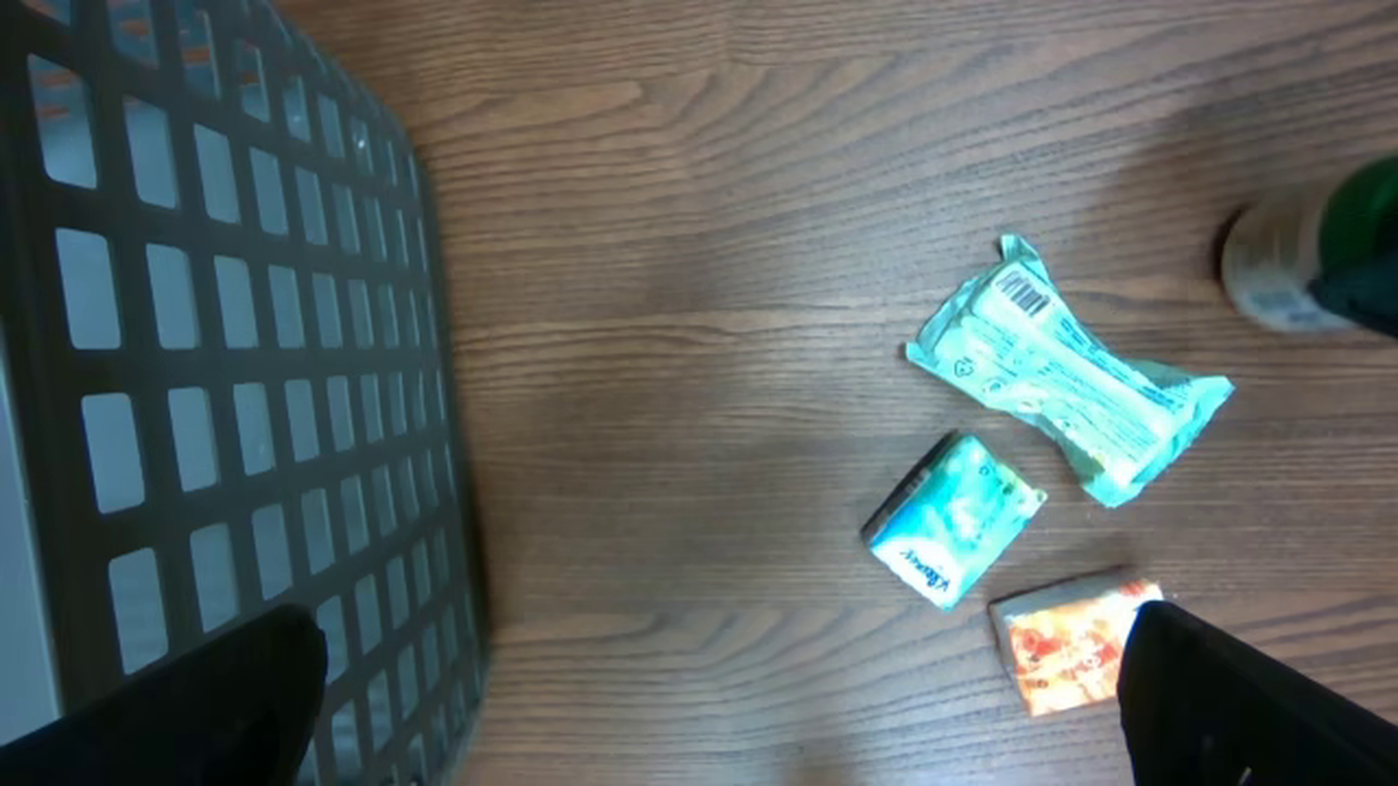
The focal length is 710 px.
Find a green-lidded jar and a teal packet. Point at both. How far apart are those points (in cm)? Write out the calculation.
Green-lidded jar: at (1313, 239), depth ≈ 27.7 cm
Teal packet: at (1123, 411), depth ≈ 31.9 cm
Gap in the image plane ≈ 8.5 cm
Depth gap = 31.9 − 27.7 = 4.2 cm
Straight-line distance = √(gap in the image plane² + depth gap²) = √(8.5² + 4.2²) = 9.5 cm
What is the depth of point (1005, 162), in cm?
35.2
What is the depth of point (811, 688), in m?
0.383
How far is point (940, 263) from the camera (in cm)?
35.9
